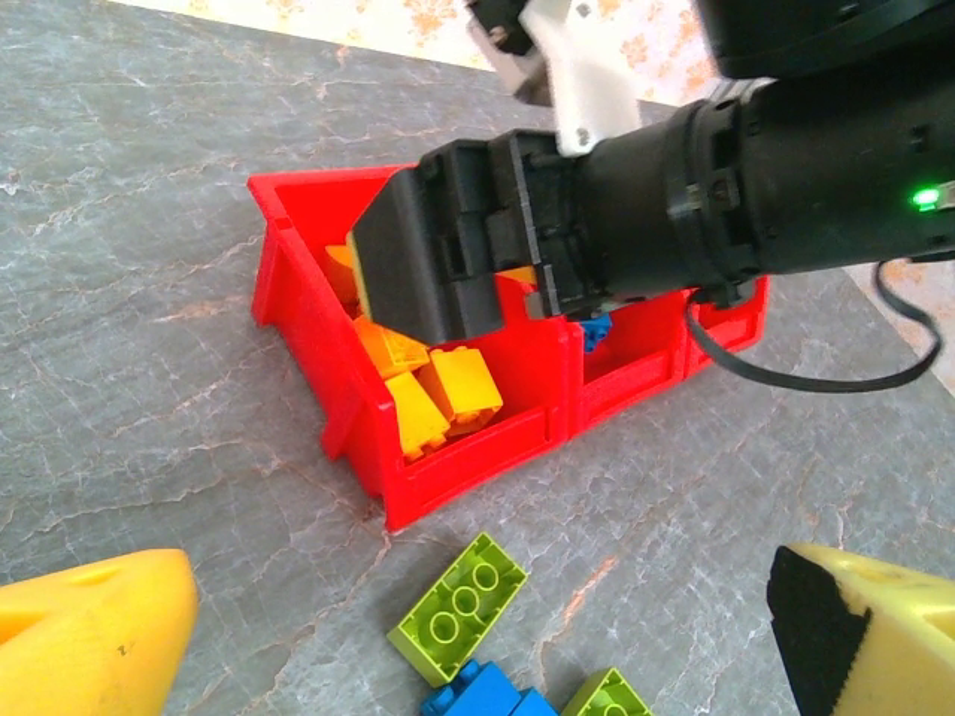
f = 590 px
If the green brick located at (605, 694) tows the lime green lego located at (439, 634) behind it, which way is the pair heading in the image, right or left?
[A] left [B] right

[B] right

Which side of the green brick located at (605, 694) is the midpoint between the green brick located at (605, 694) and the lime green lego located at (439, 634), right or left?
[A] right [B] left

[B] left

